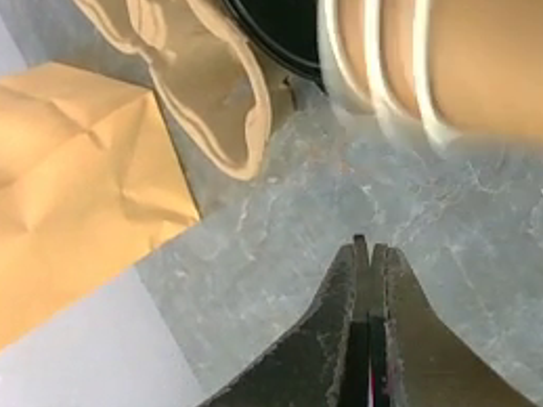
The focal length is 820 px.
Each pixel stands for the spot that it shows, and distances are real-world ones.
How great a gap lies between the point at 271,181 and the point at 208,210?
121mm

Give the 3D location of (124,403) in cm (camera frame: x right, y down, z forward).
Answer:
(-16.0, 22.1, 95.8)

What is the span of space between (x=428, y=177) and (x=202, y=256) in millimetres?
345

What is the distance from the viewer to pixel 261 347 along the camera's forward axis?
68.6 cm

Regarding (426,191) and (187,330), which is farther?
(187,330)

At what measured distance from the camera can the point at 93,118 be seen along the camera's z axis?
0.592 metres

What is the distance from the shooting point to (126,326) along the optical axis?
959 millimetres

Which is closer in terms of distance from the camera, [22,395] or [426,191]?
[426,191]

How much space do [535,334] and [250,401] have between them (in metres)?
0.317

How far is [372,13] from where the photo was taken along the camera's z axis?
17.0cm

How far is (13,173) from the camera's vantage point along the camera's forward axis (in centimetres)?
57.3

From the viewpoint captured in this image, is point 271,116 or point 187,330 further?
point 187,330

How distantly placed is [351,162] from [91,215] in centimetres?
22.7

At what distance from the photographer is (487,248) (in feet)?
1.209

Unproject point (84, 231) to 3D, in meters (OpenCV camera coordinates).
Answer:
(-0.125, 0.018, 0.583)

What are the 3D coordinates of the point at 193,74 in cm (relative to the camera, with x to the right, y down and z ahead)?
(-4.3, -7.3, 46.9)

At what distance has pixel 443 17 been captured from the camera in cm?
16.3

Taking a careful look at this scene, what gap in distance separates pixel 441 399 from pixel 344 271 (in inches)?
1.89

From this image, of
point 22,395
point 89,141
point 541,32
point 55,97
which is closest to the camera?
point 541,32

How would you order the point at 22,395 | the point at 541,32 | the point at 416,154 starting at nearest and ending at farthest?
the point at 541,32, the point at 416,154, the point at 22,395

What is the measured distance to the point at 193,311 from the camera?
2.588 ft

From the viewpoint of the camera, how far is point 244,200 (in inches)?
22.35

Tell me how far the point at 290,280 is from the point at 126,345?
43.9 centimetres
